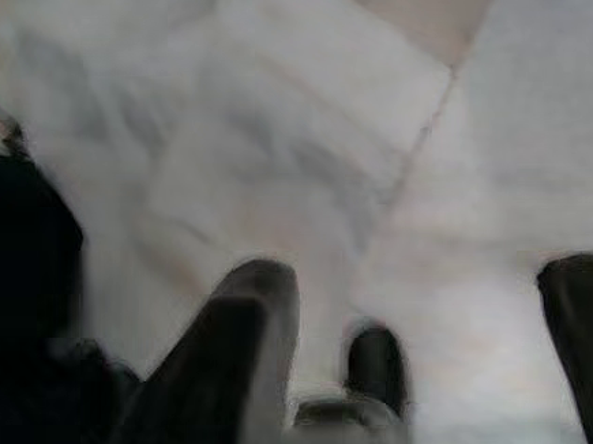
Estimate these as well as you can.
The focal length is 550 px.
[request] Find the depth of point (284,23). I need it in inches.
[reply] 26
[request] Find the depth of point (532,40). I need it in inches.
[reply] 24
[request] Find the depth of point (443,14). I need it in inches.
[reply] 24
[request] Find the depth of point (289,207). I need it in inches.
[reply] 26
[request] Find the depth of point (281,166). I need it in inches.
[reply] 26
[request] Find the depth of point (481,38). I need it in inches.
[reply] 24
